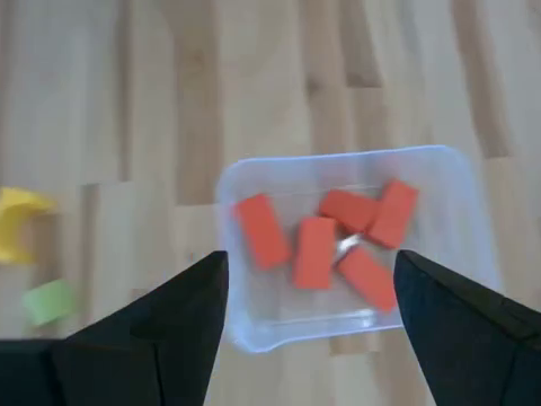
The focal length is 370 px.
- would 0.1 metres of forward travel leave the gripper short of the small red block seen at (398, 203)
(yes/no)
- Yes
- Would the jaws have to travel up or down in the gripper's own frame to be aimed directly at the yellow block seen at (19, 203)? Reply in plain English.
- In gripper coordinates, pointing straight at the yellow block seen at (19, 203) requires the gripper to move down.
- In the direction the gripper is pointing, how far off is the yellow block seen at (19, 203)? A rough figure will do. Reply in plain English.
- Counting only the direction the gripper points, the yellow block seen at (19, 203) is ahead of the jaw tips by 19 centimetres.
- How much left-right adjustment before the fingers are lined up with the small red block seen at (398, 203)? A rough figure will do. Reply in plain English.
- The side-to-side move that centers the gripper on the small red block seen at (398, 203) is 10 centimetres to the right.
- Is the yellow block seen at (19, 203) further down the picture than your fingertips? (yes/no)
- No.
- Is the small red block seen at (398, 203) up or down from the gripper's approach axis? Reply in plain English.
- For pointing at the small red block seen at (398, 203), the required vertical shift in the gripper's frame is down.
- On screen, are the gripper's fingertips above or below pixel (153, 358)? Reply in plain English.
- In the picture, the gripper's fingertips are above pixel (153, 358).
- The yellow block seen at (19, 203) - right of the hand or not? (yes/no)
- No
